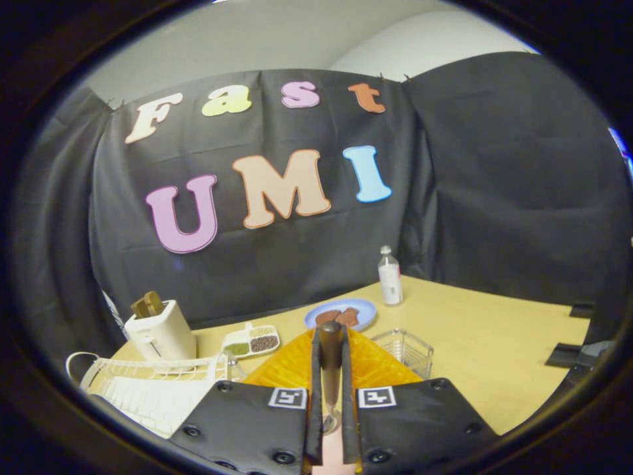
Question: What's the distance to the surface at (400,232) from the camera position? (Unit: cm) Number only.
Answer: 96.8

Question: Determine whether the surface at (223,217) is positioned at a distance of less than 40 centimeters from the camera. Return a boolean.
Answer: false

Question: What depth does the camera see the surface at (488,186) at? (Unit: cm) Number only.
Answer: 73.0

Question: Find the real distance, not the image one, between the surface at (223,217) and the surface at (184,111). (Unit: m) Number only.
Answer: 0.646

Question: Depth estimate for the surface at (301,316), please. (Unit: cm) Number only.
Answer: 65.4

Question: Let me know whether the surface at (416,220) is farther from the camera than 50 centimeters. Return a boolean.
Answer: true

